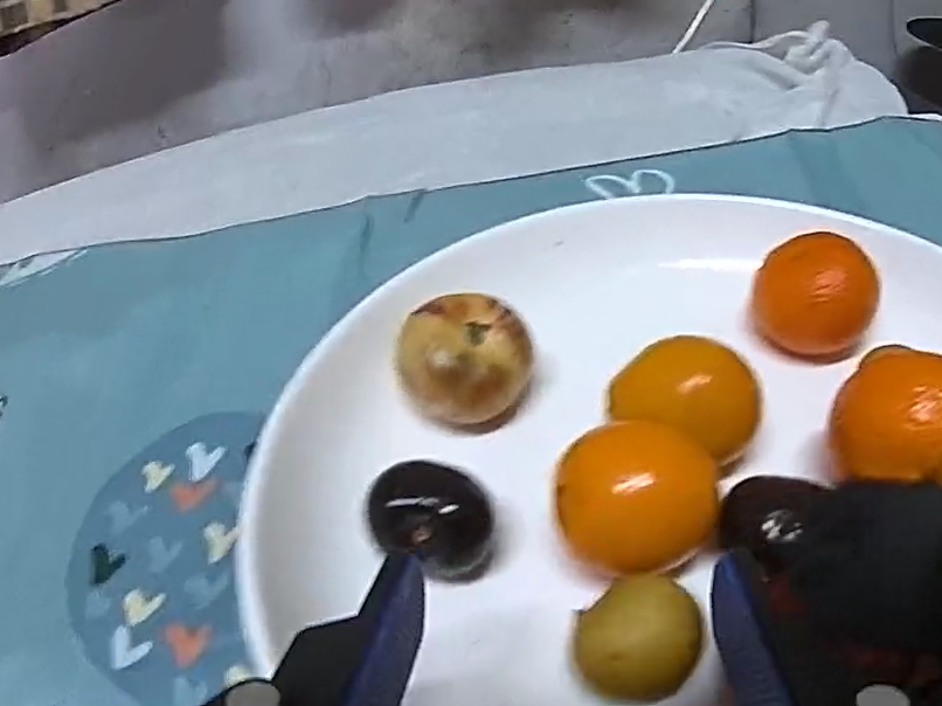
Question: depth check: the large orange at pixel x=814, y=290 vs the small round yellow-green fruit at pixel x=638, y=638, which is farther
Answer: The large orange is further.

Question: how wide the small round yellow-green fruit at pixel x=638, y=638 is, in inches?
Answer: roughly 1.1 inches

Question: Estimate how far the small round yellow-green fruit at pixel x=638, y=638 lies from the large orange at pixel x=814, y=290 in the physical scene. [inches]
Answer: About 5.1 inches apart.

